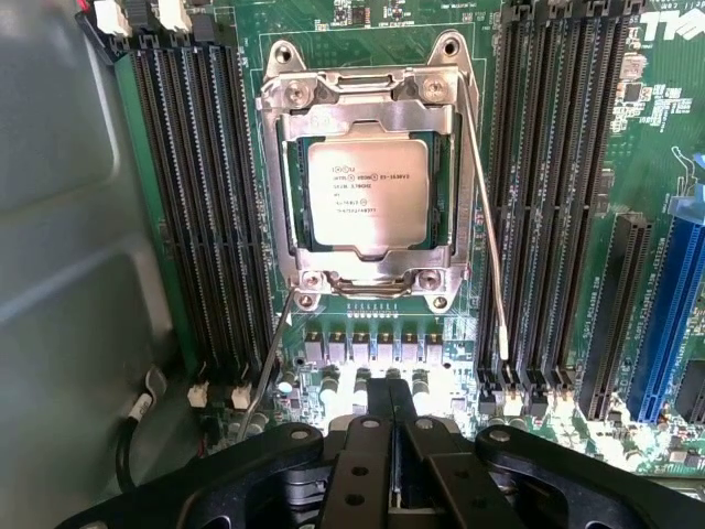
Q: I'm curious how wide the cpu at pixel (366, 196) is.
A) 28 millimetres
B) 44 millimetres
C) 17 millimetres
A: B
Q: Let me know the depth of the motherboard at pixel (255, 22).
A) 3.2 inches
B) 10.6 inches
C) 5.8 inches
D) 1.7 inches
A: C
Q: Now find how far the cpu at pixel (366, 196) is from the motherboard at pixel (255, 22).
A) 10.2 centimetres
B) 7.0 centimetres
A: B
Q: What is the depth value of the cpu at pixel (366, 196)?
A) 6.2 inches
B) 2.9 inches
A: A
